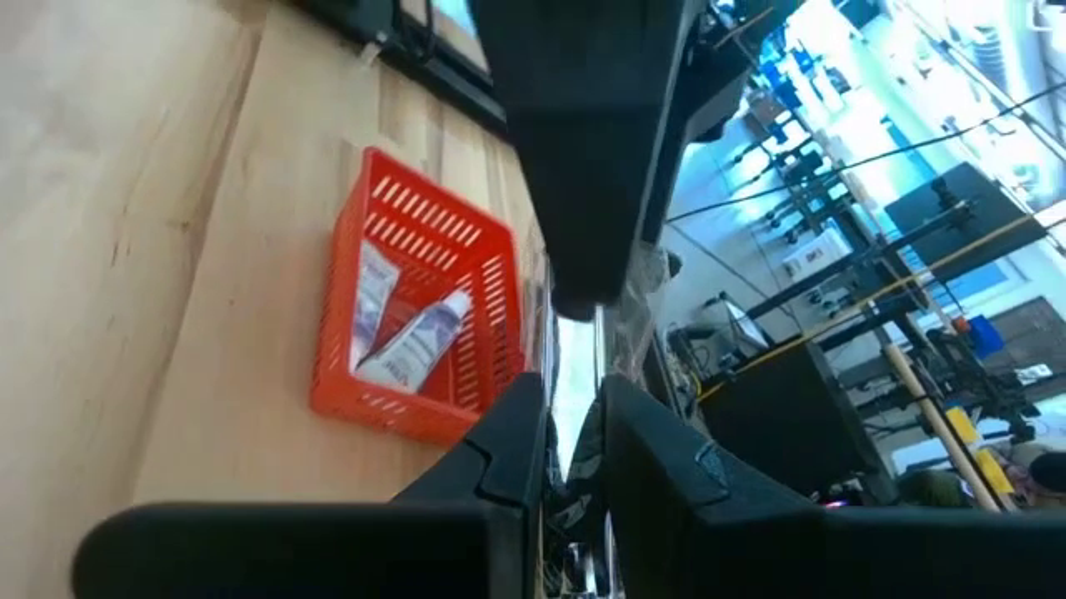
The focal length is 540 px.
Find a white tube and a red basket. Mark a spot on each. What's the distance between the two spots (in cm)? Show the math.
White tube: at (397, 366), depth: about 29.7 cm
Red basket: at (442, 240), depth: about 35.9 cm
Gap in the image plane: about 7.8 cm
Depth gap = 35.9 - 29.7 = 6.2 cm
Distance = sqrt(gap in the image plane^2 + depth gap^2) = sqrt(7.8^2 + 6.2^2) = 10.0 cm
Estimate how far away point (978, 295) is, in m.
3.417
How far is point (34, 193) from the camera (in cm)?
22.1
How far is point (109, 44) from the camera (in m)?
0.282
